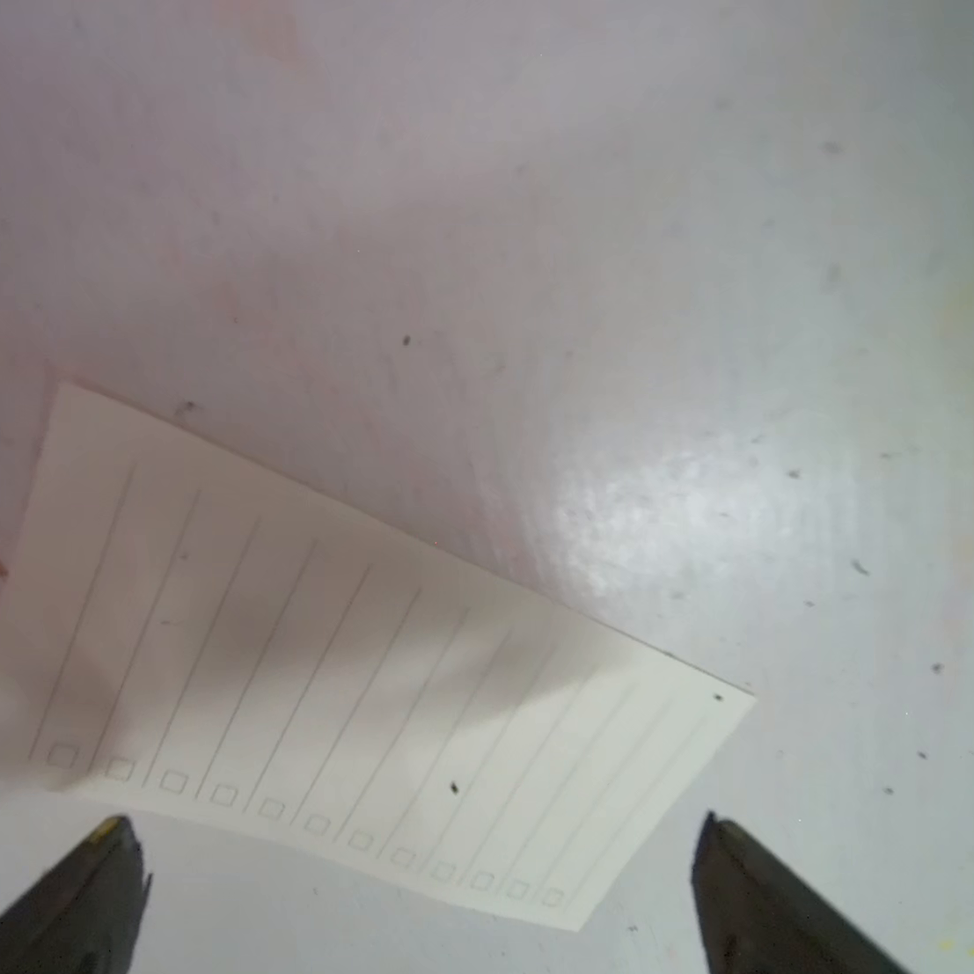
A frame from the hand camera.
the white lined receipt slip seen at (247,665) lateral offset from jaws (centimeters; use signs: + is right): -3
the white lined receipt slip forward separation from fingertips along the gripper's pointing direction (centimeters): 2
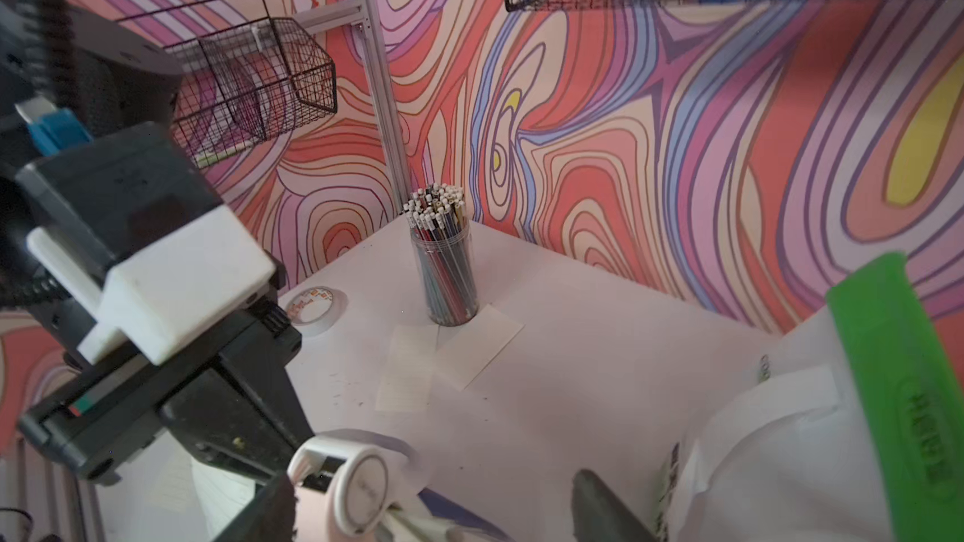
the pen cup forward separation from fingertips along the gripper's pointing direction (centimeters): 40
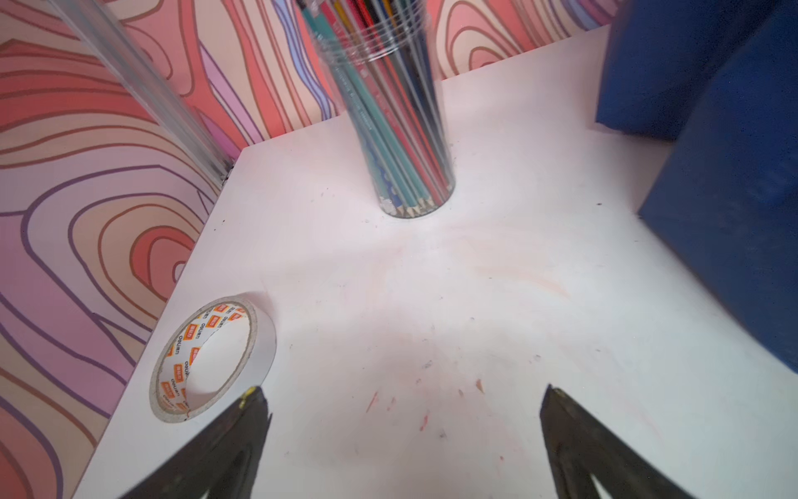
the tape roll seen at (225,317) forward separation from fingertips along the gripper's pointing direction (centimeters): 14
